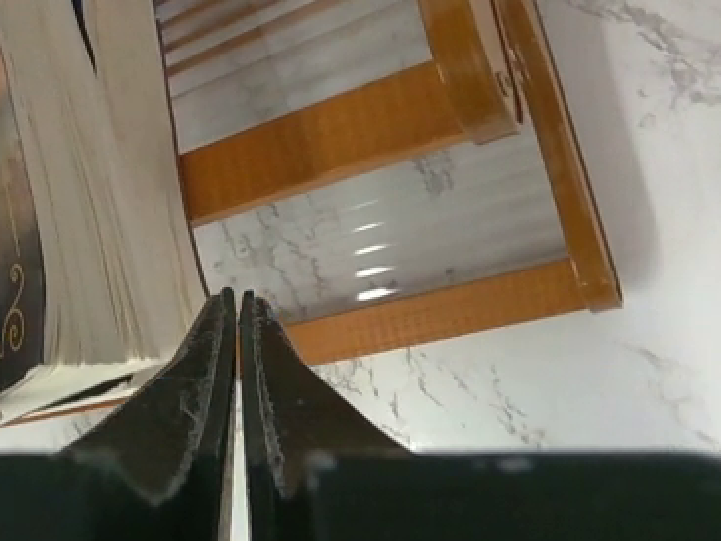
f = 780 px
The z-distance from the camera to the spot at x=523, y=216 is 33 centimeters.
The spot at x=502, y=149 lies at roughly 34 centimeters from the camera.
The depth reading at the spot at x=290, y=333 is 35 centimeters.
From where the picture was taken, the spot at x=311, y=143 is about 20 centimeters away.
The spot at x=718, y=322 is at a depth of 31 centimeters.
